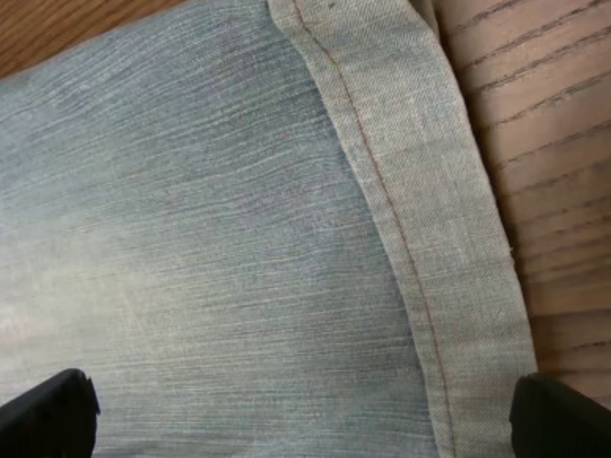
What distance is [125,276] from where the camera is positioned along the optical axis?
21.4 centimetres

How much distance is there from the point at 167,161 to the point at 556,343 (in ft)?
0.470

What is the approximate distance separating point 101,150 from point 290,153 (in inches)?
3.18

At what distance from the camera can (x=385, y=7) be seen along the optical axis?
0.466 ft

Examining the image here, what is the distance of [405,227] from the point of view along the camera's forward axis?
0.158 metres

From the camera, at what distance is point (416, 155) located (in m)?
0.151

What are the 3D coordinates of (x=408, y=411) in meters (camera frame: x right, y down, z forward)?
(0.034, 0.060, 0.169)

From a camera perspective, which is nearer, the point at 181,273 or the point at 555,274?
the point at 555,274

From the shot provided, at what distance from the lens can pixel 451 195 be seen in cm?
15.1

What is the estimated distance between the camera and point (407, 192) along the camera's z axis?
0.155 m

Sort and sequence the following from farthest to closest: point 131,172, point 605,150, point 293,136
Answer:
point 131,172 > point 293,136 > point 605,150

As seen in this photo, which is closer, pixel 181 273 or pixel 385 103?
pixel 385 103

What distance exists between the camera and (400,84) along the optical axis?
0.484ft

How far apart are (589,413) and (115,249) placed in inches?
7.26

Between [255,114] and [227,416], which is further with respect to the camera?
[227,416]

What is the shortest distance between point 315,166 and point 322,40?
39 mm

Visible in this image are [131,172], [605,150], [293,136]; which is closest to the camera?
[605,150]

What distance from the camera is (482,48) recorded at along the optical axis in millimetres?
147

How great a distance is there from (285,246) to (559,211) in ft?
0.285

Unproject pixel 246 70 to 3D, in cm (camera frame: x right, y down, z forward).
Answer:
(-1.9, -5.1, 16.3)

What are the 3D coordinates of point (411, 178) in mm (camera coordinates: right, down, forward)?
(32, -15, 154)

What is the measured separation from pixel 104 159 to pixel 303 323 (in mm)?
100

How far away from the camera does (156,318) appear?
0.211m
